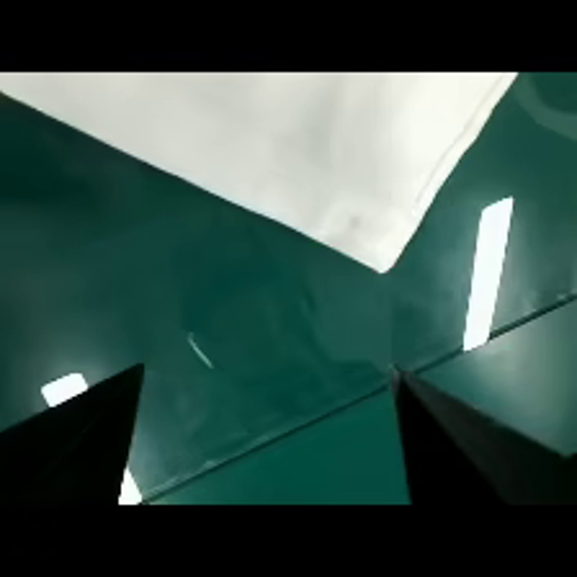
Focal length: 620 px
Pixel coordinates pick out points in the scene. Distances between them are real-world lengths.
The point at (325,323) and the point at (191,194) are 8.5 centimeters apart.
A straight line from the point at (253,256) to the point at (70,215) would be 6.9 centimeters long.
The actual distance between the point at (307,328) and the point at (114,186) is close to 10.2 centimeters.
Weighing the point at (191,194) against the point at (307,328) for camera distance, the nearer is the point at (191,194).
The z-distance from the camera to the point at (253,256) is 23.9 centimeters.
